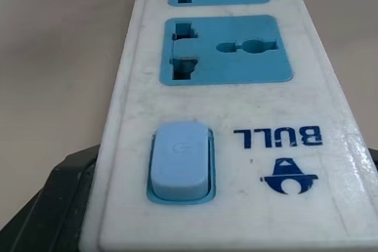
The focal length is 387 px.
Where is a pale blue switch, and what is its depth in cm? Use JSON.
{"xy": [181, 160], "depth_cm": 7.1}
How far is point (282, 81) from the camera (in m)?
0.091
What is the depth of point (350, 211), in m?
0.066
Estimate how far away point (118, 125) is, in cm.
8.3
